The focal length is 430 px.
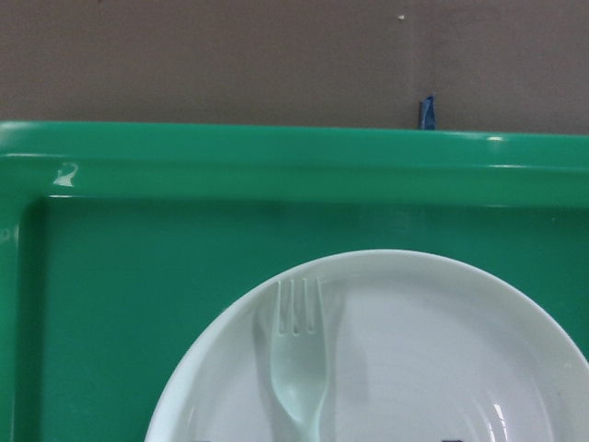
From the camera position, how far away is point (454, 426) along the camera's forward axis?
0.589ft

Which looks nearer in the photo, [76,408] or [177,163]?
[177,163]

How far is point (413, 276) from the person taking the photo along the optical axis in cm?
17.5

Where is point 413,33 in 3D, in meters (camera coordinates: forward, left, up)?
(0.194, -0.054, 0.086)

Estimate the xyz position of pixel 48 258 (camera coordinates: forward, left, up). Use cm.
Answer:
(18.1, 10.5, -1.5)

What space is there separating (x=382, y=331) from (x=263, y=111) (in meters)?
0.109

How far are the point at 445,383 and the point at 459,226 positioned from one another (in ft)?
0.222

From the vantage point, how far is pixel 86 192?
7.14 inches

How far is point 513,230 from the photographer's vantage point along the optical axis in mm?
189

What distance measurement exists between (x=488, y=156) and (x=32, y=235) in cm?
18.6

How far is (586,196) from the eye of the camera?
6.98 inches

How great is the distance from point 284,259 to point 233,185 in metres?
0.039

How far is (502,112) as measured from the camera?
194 millimetres

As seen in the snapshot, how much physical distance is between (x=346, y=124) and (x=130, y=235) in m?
0.106

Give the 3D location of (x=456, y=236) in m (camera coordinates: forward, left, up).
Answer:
(0.188, -0.072, -0.006)

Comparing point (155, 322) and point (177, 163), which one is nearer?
point (177, 163)

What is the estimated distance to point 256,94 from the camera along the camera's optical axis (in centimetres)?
19.0

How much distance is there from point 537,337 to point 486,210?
0.185 feet

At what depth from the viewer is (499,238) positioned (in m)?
0.189

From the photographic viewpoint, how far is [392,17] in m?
0.194

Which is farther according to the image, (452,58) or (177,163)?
(452,58)
